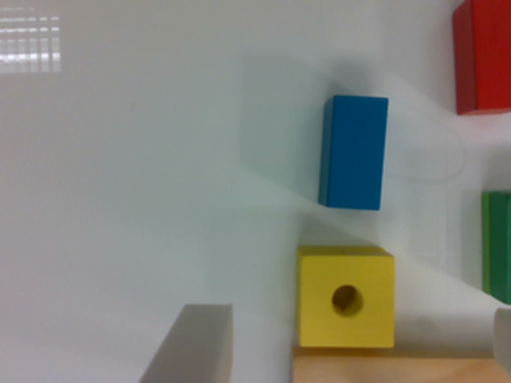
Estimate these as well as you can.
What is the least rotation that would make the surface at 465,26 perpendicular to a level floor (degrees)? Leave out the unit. 1
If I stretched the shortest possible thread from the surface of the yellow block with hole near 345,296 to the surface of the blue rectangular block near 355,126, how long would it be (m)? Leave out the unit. 0.023
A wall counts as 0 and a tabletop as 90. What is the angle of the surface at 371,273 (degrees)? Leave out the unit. 88
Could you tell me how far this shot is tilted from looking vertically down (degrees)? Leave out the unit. 4
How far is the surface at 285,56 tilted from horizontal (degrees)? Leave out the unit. 0
